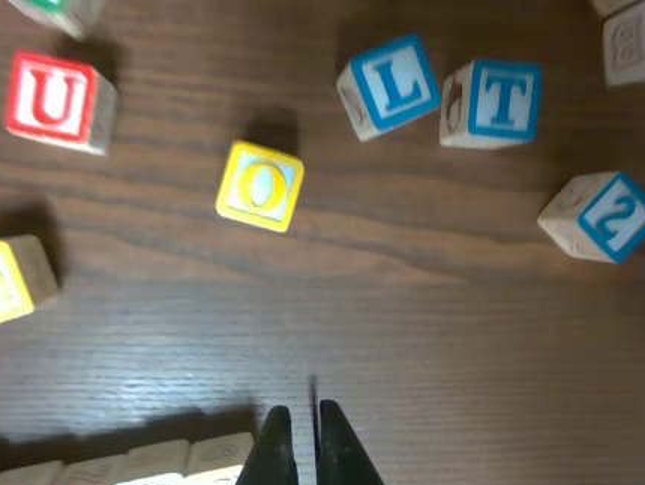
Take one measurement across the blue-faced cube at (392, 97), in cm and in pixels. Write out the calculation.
Actual size ≈ 3.2 cm
Edge pixels: (372, 49), (404, 124)
Apparent size = √((404 - 372)² + (124 - 49)²) = 82 px
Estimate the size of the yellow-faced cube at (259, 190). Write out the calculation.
Actual size ≈ 3.0 cm
Edge pixels: (250, 223), (271, 149)
Apparent size = √((271 - 250)² + (223 - 149)²) = 77 px
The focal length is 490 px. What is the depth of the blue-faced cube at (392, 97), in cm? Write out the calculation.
Depth = focal length × actual size / apparent size = 490 × 3.2 / 82 = 19.1 cm
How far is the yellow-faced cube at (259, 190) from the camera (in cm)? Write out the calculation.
Depth = focal length × actual size / apparent size = 490 × 3.0 / 77 = 19.1 cm
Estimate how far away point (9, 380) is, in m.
0.222
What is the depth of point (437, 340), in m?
0.241
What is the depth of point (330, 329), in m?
0.235
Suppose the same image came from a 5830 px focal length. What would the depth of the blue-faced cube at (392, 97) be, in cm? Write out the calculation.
Depth = focal length × actual size / apparent size = 5830 × 3.2 / 82 = 227.5 cm
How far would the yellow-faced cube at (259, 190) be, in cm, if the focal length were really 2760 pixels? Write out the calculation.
Depth = focal length × actual size / apparent size = 2760 × 3.0 / 77 = 107.5 cm
